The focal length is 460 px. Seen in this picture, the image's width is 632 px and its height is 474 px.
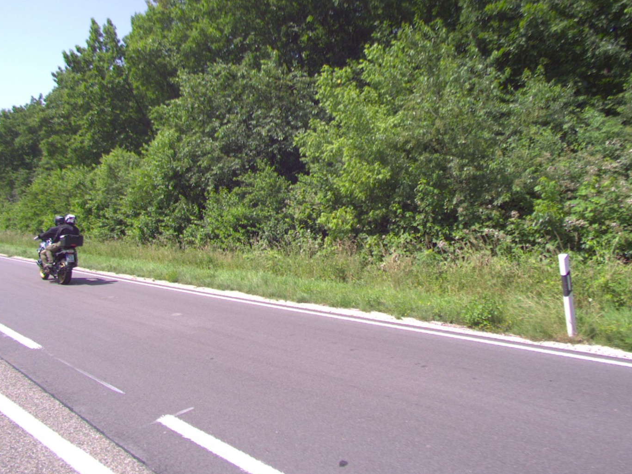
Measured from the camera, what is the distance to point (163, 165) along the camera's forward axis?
65.1 feet

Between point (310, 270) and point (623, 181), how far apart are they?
7.26 m

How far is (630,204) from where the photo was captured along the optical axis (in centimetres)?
916

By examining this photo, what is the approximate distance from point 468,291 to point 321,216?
6.89 meters

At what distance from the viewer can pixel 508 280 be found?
8.62m

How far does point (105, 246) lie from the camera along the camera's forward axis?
9736mm

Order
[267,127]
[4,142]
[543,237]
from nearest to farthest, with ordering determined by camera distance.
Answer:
[543,237] → [267,127] → [4,142]

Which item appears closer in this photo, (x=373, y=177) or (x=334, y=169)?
(x=373, y=177)

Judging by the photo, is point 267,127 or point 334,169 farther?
point 267,127

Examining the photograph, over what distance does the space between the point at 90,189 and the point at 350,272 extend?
21884 mm

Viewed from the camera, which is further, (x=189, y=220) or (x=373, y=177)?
(x=189, y=220)

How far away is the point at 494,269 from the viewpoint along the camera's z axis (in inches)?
392

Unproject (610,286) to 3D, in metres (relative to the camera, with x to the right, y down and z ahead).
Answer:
(4.70, 0.76, 7.77)

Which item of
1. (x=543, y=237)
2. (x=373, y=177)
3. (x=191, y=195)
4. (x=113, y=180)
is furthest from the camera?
(x=113, y=180)

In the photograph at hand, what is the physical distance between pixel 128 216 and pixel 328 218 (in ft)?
47.3

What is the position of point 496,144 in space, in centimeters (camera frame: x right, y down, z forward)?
(413, -206, 1082)

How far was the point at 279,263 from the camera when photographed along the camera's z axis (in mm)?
12683

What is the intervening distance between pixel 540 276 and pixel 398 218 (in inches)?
185

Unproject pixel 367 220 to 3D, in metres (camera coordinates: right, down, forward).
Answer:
(1.46, -0.44, 13.22)

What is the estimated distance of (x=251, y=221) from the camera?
16124 millimetres

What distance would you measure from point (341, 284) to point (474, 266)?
119 inches

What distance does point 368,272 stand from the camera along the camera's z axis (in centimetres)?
1005

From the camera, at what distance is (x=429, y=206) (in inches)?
453
